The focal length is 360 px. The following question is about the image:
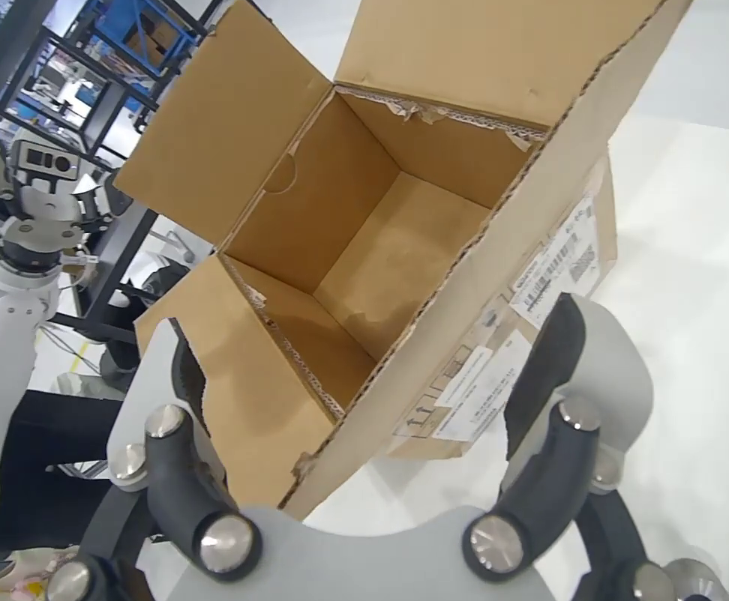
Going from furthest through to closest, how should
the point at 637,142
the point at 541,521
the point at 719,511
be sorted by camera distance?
the point at 637,142, the point at 719,511, the point at 541,521

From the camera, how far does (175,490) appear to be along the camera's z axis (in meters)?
0.070

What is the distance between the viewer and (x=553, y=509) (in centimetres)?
6.4

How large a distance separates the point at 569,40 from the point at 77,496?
1107 millimetres

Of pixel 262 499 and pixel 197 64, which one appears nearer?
pixel 262 499

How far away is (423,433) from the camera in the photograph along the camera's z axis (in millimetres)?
259

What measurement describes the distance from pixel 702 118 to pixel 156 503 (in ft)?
4.185

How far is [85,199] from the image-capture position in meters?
0.407

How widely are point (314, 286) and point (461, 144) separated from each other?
293 mm

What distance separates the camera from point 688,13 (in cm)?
89.0

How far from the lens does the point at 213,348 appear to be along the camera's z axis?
0.328 meters

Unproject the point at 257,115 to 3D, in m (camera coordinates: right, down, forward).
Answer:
(-0.117, -0.197, 0.379)

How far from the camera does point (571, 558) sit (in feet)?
0.891

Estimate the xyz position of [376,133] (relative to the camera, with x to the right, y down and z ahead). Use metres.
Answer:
(0.012, -0.200, 0.423)

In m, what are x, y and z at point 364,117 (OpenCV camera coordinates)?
(-0.001, -0.206, 0.396)

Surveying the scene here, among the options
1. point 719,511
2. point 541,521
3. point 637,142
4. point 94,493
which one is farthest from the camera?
point 94,493

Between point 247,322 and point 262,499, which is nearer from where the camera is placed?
point 262,499

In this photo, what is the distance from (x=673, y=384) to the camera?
0.261m

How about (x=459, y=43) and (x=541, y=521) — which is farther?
(x=459, y=43)

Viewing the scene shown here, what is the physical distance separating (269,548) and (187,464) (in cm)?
2.5

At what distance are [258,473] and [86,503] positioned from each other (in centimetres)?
83.2

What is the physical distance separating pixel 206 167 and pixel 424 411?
0.332m

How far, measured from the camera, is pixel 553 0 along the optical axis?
208 mm
